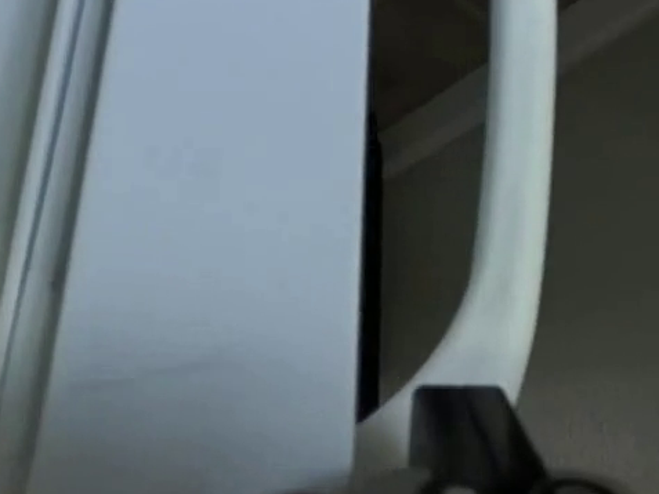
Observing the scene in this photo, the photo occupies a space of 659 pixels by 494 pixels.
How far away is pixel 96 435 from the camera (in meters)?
0.154

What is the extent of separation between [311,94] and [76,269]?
53 mm

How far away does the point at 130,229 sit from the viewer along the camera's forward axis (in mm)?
169

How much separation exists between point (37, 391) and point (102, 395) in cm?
1.7

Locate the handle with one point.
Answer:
(521,111)

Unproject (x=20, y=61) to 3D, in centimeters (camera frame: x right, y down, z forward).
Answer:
(-7.8, -4.6, 25.6)

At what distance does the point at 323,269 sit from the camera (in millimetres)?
170

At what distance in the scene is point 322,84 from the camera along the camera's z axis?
0.607ft

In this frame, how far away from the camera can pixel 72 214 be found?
18.2 cm

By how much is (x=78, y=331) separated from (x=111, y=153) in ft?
0.109

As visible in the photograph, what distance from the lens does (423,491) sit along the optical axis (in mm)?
128

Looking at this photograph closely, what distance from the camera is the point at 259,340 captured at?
0.164 metres

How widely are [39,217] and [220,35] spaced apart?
1.86 inches

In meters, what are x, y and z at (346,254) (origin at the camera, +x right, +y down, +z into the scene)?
(0.003, 0.001, 0.172)

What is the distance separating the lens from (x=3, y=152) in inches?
9.55
